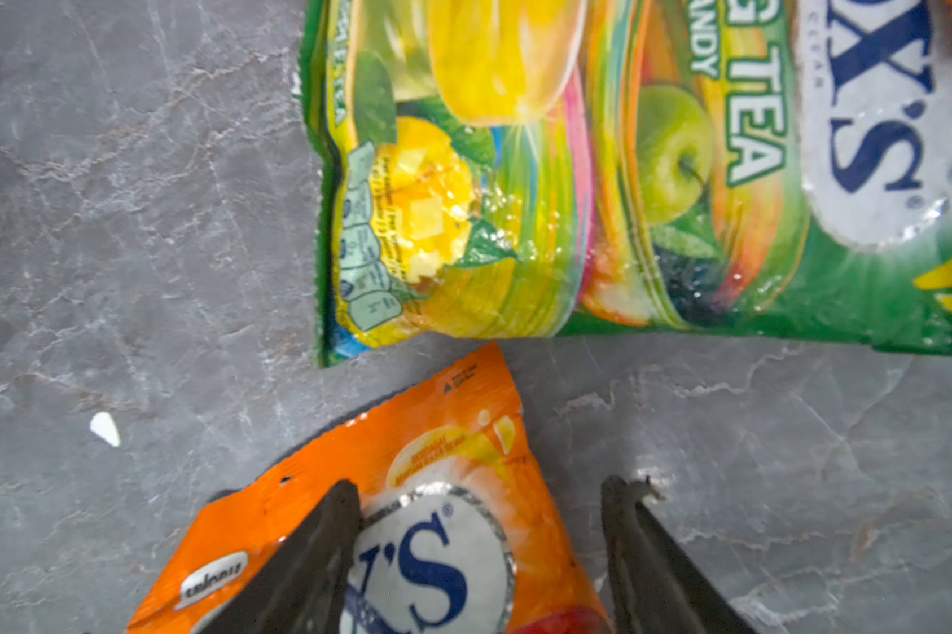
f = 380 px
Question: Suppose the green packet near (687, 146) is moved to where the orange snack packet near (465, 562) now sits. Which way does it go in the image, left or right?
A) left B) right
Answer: A) left

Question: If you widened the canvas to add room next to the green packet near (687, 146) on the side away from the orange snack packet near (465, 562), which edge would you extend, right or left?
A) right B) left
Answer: A) right

